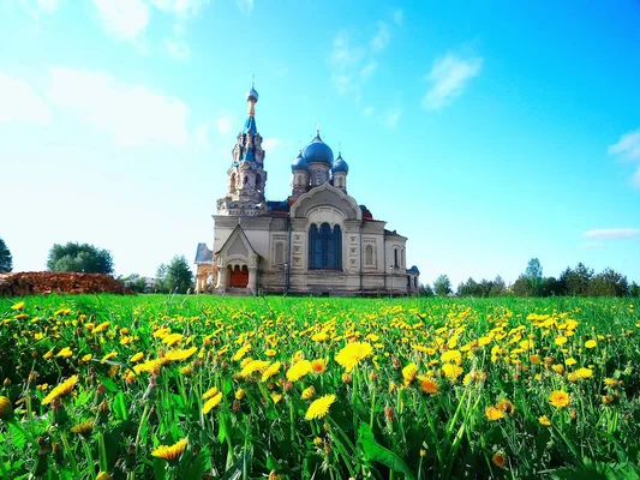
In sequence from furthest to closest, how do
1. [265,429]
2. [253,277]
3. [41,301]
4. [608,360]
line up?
[253,277] > [41,301] > [608,360] > [265,429]

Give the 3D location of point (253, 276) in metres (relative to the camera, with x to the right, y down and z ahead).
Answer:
(-4.42, 2.45, 25.69)

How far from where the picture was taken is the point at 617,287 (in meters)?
13.9

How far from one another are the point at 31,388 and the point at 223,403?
993 millimetres

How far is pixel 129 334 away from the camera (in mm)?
2670

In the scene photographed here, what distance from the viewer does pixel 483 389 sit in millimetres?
1315

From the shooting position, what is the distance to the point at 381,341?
263 centimetres

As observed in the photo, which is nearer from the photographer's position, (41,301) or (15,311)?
(15,311)

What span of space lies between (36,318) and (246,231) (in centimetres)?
2498

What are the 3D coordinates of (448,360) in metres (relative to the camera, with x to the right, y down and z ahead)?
(0.48, 0.45, 1.46)

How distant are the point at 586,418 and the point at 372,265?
27.2 m

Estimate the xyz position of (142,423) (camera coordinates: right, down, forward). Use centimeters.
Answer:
(-50, 52, 109)

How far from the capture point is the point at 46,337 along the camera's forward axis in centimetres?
255

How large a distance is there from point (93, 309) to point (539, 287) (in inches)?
1149

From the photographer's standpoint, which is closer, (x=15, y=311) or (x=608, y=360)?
(x=608, y=360)

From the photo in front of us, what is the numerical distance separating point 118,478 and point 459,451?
3.01 ft

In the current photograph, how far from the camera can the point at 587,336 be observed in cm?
274

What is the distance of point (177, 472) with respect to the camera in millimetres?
846

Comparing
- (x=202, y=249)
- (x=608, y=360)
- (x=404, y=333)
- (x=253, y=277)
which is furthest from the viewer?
(x=202, y=249)

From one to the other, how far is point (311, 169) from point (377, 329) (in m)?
32.4

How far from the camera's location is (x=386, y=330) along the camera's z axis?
307cm

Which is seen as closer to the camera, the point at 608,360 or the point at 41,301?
the point at 608,360

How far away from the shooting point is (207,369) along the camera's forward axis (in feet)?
5.48
